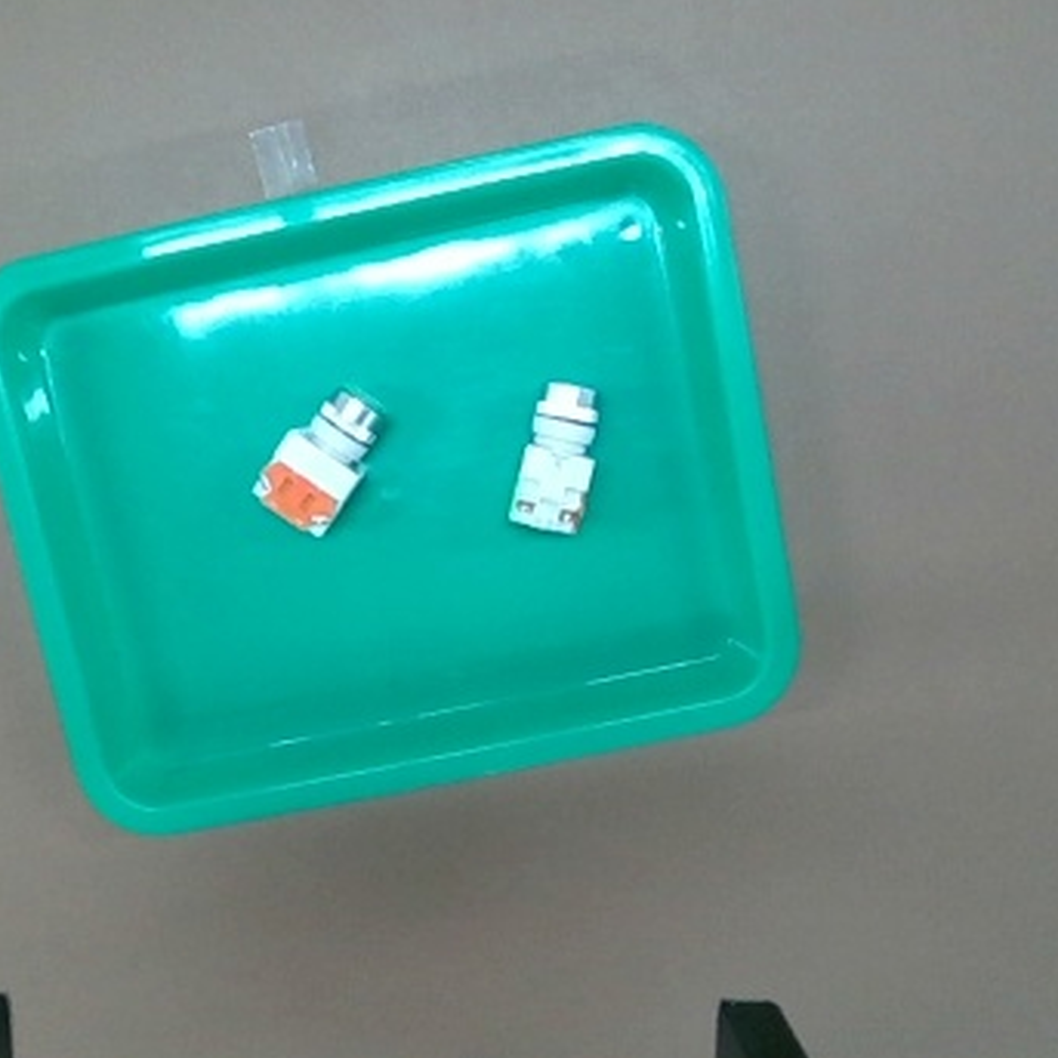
The true width of the green tray is 32.9 cm.
The green tray is at a depth of 56.9 cm.
